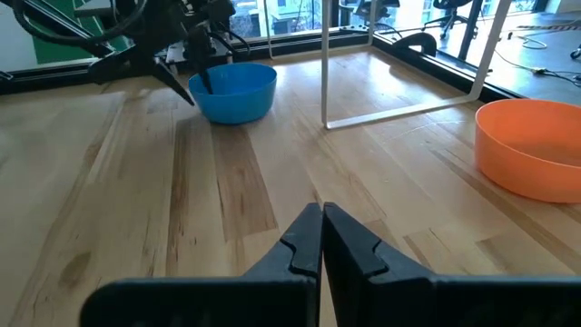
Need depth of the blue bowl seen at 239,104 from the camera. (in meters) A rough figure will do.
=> 0.37 m
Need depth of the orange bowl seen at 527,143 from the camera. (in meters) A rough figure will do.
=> 0.31 m
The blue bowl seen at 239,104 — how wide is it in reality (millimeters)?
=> 100 mm
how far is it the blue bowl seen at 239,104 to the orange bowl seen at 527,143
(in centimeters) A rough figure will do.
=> 32 cm
